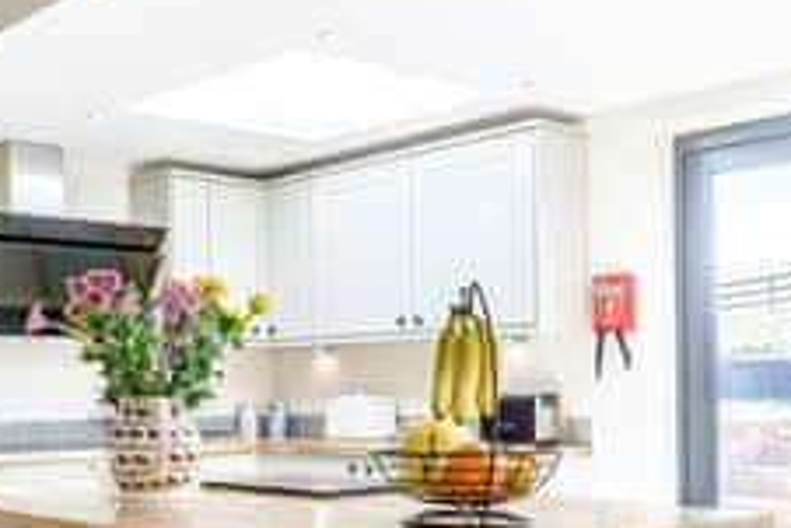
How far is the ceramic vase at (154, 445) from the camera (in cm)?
263.7
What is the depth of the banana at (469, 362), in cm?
200.6
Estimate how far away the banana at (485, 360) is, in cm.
201.6
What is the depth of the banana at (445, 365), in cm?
200.8
